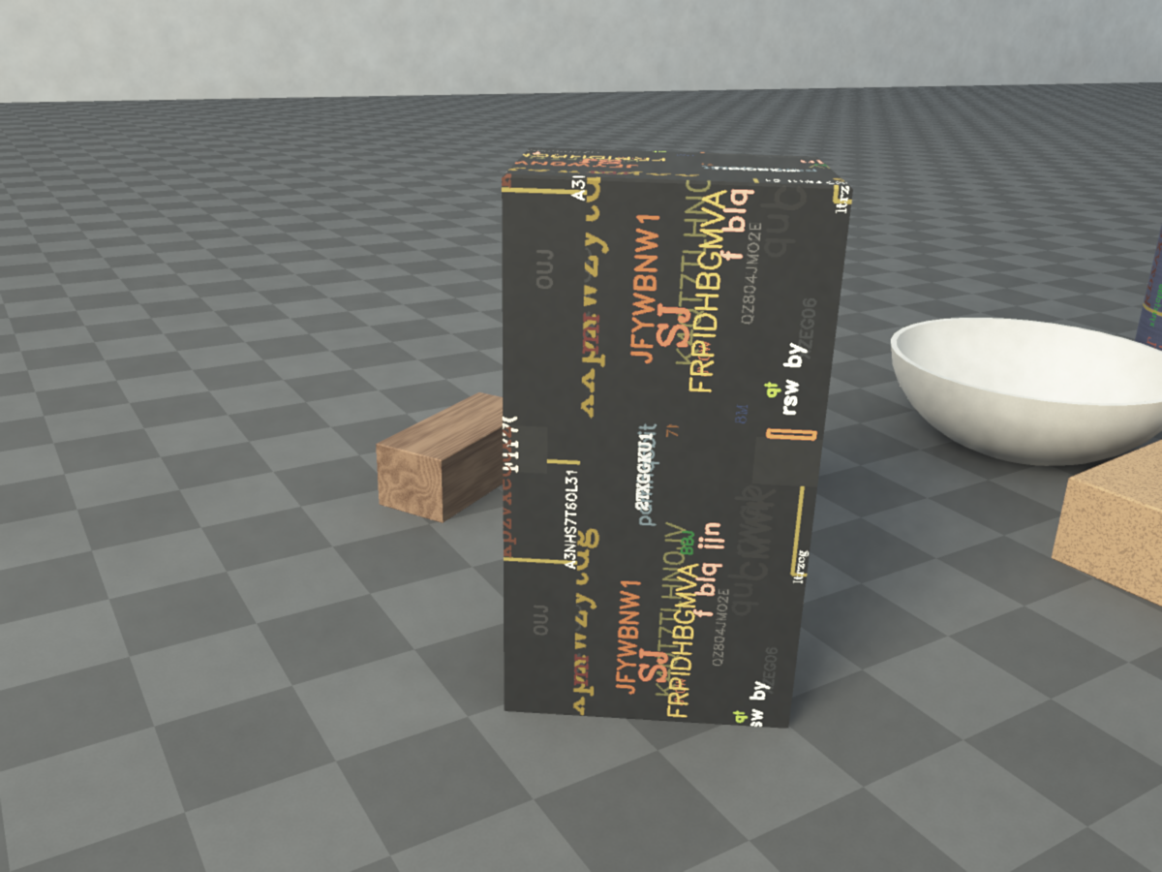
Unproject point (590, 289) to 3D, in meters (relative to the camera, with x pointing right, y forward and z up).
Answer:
(0.003, 0.287, 0.040)

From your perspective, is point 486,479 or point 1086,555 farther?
point 486,479

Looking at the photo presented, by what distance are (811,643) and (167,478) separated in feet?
1.03

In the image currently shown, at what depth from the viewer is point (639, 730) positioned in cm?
33.5

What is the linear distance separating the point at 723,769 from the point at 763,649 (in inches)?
1.51

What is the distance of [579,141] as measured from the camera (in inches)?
72.98

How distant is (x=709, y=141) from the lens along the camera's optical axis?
190.3 centimetres

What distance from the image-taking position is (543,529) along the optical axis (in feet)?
1.03

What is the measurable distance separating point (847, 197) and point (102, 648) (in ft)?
0.96

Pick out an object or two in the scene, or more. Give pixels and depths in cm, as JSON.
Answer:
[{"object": "box", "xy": [663, 426], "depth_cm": 30.1}]

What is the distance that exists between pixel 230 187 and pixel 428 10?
1602 mm

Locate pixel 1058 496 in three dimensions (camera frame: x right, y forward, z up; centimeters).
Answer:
(23.3, 50.9, -2.9)

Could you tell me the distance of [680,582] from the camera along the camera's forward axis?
1.048 ft

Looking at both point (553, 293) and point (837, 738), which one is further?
point (837, 738)

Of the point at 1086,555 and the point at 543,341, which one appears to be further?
the point at 1086,555

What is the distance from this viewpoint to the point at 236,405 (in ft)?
1.96

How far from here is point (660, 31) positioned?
3073 mm

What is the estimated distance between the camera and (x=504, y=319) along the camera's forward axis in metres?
0.29
